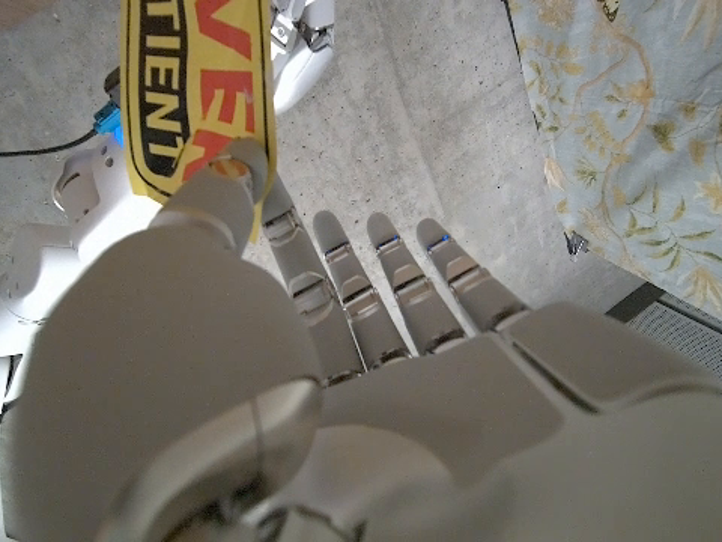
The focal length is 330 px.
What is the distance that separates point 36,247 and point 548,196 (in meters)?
1.16

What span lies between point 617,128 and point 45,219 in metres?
1.05

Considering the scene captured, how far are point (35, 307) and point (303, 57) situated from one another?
0.31 meters

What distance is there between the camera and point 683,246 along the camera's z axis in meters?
0.59

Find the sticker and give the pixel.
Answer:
(187, 91)

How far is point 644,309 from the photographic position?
1.34m

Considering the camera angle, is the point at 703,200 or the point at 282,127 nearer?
the point at 703,200

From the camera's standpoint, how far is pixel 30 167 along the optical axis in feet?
1.95

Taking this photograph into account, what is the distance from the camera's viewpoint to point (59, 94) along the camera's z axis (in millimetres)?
568

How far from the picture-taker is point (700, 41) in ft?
1.39

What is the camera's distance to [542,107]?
28.30 inches

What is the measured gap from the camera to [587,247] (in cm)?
84.4

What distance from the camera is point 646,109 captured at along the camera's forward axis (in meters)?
0.53

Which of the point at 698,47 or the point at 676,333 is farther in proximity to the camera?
the point at 676,333

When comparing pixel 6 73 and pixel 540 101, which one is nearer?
pixel 6 73

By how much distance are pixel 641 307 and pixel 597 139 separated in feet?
3.40

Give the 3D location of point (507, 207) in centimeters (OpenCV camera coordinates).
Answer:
(43.4, -17.3, 101.1)

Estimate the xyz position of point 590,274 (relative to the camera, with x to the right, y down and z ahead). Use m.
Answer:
(0.853, 0.015, 1.271)
